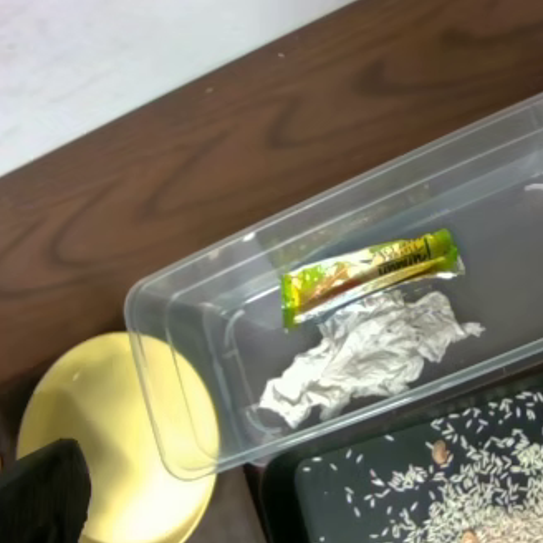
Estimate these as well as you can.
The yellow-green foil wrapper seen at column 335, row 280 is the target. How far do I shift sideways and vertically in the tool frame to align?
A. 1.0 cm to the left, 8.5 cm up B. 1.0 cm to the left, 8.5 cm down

B.

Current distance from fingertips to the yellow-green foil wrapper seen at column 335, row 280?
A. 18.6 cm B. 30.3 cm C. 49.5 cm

B.

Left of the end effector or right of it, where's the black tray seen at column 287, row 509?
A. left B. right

A.

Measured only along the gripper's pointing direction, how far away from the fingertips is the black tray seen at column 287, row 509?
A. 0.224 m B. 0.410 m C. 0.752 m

A.

